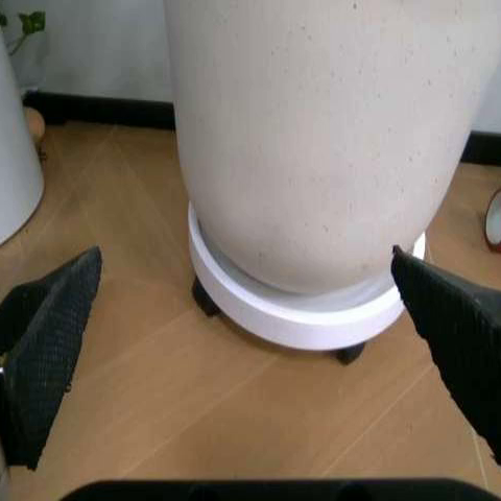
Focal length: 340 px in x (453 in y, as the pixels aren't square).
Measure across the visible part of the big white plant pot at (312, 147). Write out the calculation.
Real span: about 33.1 cm
Opposite edges: (179, 147), (462, 147)
Span in the image = 462 - 179 = 283 px
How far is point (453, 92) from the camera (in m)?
0.303
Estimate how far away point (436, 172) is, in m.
0.358
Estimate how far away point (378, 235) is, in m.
0.380
